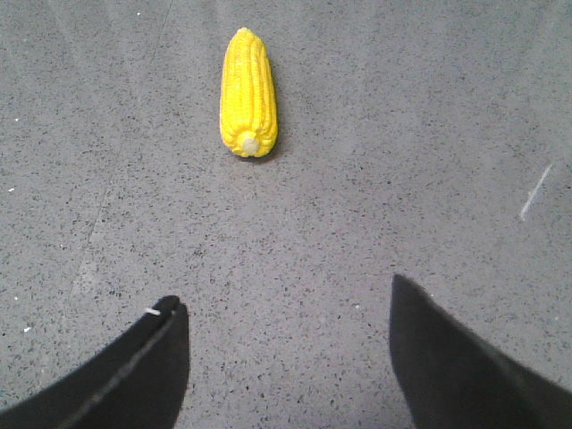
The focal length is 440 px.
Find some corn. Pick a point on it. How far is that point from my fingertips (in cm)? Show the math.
Where the fingertips would meet: at (294, 324), depth: about 11.7 cm
Corn: at (248, 124), depth: about 35.7 cm
Forward = object depth - fingertip depth = 35.7 - 11.7 = 24.0 cm
Right of the fingertips: about -3.1 cm
Down from the fingertips: about -9.6 cm
Distance = sqrt(forward^2 + right^2 + down^2) = sqrt(24.0^2 + (-3.1)^2 + (-9.6)^2) = 26.0 cm
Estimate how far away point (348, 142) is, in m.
0.41
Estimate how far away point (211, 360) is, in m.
0.28
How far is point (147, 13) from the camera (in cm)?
55.0
